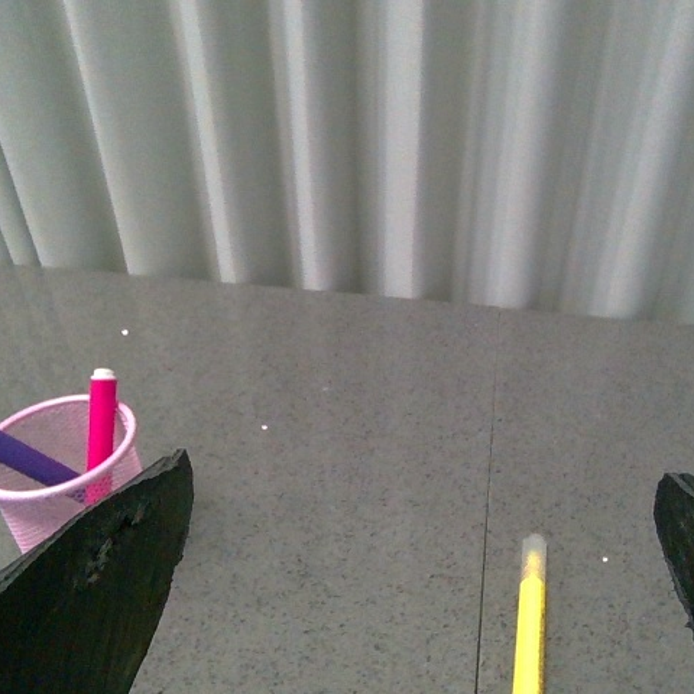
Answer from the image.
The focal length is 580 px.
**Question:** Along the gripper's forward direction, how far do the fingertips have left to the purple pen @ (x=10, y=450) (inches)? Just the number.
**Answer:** 7

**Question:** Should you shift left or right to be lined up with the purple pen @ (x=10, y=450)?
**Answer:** left

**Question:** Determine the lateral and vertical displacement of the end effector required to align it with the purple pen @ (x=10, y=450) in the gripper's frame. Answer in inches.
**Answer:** left by 8 and down by 5

